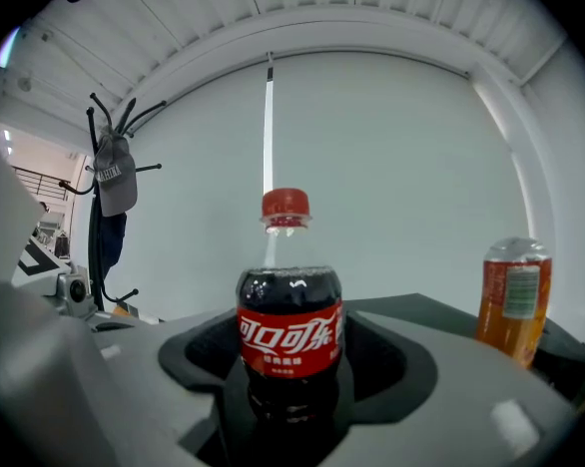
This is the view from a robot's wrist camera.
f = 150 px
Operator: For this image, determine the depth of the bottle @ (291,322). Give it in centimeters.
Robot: 4.4 cm.
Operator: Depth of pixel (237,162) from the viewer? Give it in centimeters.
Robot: 67.3 cm.
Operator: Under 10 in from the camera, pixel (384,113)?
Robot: Nope.
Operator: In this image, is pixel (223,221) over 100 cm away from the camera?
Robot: Nope.
